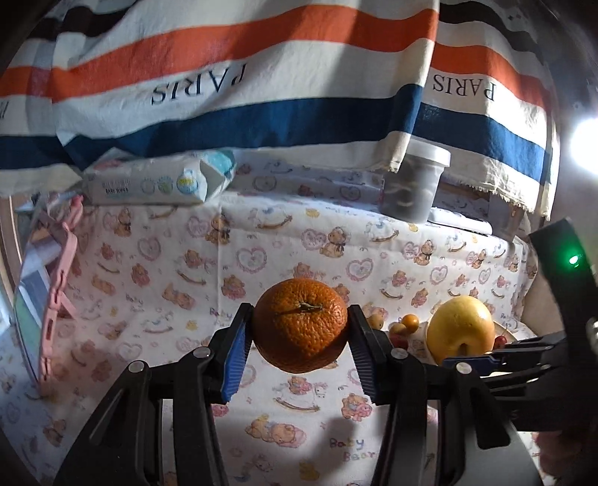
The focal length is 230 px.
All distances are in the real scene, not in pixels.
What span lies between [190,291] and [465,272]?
0.413 m

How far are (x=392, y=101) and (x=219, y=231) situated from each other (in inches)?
10.61

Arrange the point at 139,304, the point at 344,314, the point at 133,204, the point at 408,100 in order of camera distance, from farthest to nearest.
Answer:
the point at 139,304
the point at 133,204
the point at 408,100
the point at 344,314

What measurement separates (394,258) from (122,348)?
35.4cm

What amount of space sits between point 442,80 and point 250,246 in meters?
0.415

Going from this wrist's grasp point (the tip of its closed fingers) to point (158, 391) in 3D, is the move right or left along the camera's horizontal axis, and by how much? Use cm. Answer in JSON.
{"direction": "left", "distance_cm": 4.9}

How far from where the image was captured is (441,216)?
0.295 m

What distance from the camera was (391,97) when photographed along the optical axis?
0.772 feet

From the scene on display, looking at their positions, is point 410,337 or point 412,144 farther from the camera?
point 410,337

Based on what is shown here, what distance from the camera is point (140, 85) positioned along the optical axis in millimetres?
176

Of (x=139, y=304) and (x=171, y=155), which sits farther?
(x=139, y=304)

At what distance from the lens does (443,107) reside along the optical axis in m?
0.271

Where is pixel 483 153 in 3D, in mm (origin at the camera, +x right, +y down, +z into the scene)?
(277, -143, 238)

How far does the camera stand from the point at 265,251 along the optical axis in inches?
10.21

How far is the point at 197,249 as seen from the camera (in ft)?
0.826

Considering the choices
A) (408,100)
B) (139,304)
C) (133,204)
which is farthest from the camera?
(139,304)

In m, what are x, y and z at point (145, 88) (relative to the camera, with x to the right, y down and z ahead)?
(-0.185, -0.195, 0.181)

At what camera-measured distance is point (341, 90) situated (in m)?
0.233

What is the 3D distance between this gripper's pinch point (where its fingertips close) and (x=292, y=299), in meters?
0.029

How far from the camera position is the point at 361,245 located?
0.268m

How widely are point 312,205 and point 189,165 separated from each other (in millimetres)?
153

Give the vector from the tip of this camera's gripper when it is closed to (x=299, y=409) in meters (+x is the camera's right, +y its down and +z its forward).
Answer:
(0.002, 0.110, 0.041)

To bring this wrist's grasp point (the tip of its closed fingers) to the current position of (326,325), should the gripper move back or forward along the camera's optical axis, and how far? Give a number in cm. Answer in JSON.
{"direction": "back", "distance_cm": 3.3}

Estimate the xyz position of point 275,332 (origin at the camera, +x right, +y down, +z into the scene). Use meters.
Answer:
(-0.010, 0.036, 0.096)

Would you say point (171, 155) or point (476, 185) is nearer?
point (171, 155)

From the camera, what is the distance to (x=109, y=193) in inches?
8.14

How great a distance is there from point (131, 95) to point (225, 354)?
30.6cm
